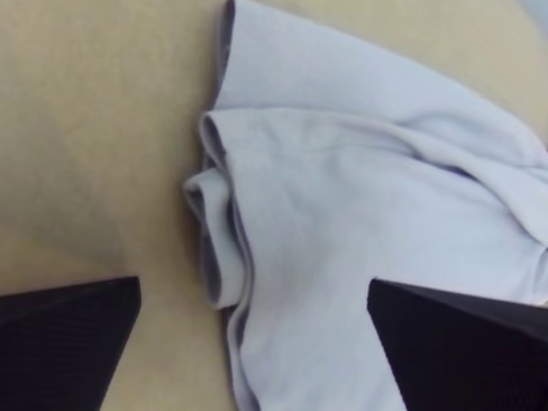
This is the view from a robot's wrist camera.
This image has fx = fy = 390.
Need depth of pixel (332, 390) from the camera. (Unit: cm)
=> Its depth is about 16.6 centimeters.
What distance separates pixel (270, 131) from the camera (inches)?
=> That's 5.2 inches.
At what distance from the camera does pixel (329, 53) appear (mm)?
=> Approximately 151 millimeters.
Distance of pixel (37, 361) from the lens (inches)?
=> About 2.2 inches.
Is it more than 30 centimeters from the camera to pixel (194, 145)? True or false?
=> false
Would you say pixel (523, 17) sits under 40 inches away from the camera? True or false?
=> true
